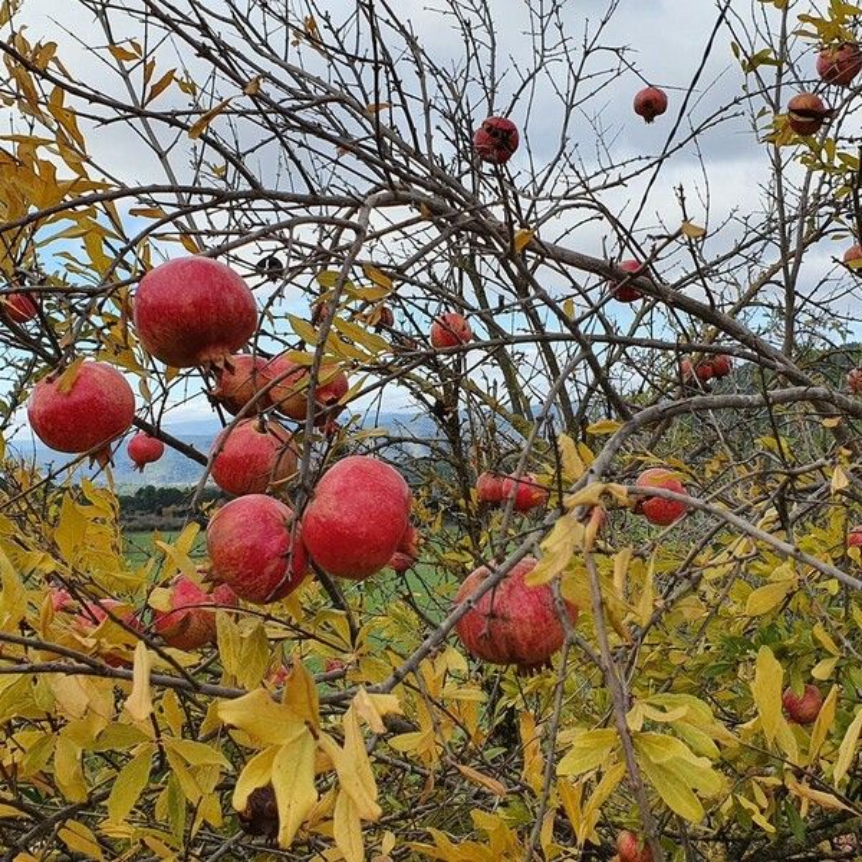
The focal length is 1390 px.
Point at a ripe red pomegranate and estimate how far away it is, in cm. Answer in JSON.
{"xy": [357, 517], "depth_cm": 98.5}
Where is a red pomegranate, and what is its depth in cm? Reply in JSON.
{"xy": [512, 619], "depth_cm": 106.7}
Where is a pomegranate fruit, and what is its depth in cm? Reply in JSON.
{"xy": [194, 312], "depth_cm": 103.2}
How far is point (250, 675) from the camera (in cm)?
103.2
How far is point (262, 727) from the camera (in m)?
0.792
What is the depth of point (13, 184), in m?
1.112
